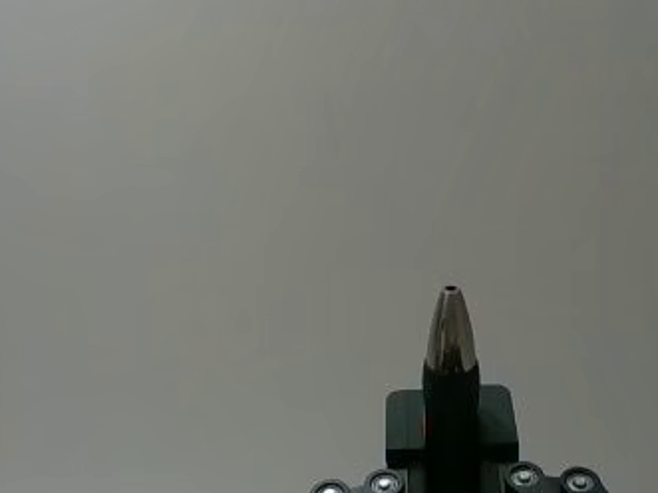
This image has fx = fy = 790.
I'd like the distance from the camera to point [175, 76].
approx. 18.7 inches
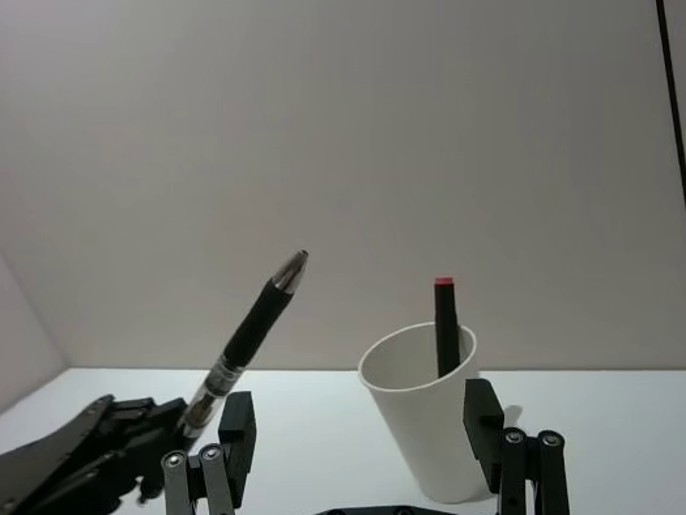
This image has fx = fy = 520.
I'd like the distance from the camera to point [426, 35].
approx. 15.3 inches
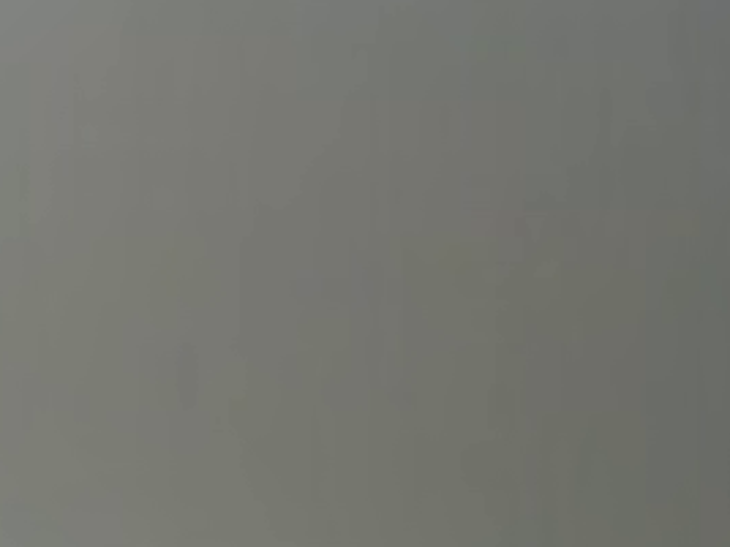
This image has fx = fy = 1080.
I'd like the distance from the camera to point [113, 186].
approx. 13.7 inches
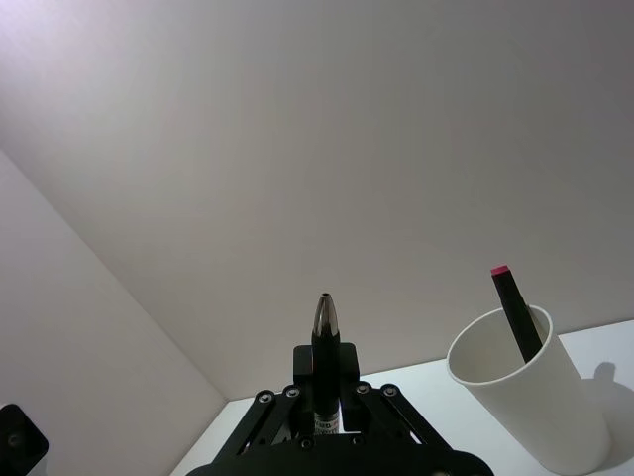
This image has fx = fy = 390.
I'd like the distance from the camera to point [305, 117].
approx. 16.8 inches
